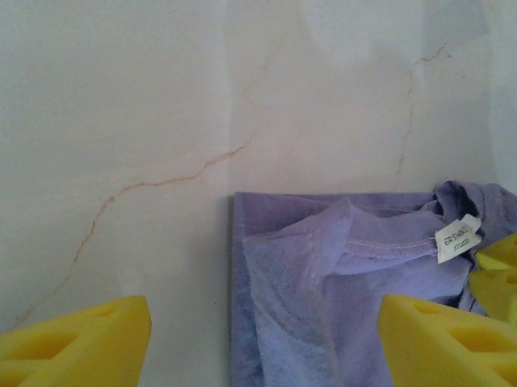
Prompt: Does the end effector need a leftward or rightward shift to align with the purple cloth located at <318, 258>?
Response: For alignment with the purple cloth located at <318, 258>, the direction of travel is right.

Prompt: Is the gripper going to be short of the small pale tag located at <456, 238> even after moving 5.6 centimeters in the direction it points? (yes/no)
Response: Yes.

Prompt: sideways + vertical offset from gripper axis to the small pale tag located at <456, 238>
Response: To line the gripper up with the small pale tag located at <456, 238> in its own frame, it should move 10.3 centimeters to the right and 2.3 centimeters down.

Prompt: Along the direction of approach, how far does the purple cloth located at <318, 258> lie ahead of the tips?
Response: Along the gripper's pointing direction, the purple cloth located at <318, 258> lies ahead of the fingertips by 3.0 centimeters.

